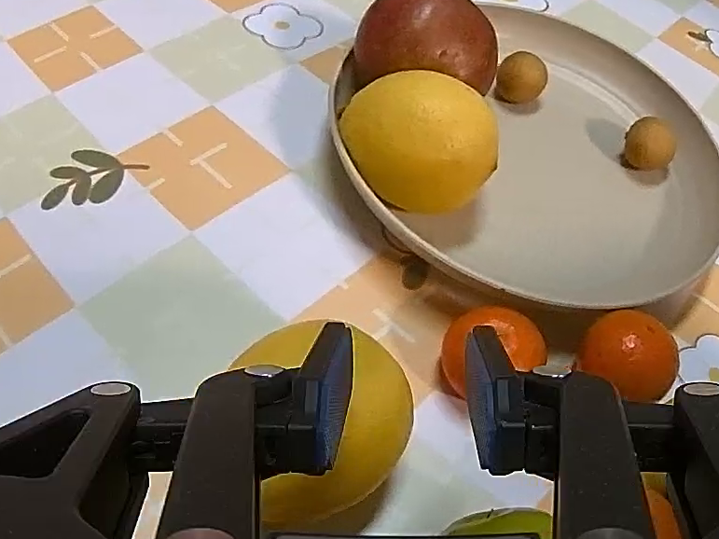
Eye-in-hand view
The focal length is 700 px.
In this photo, the way the lemon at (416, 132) must go, left or right, to reach the orange at (629, 347) is right.
To be horizontally centred in the photo, the beige plate at (566, 225) would need to move left.
Toward the orange at (629, 347), the lemon must move in the image in this vertical direction: down.
Along the image's vertical axis, the orange at (629, 347) is displaced from the beige plate at (566, 225) in this direction: down.
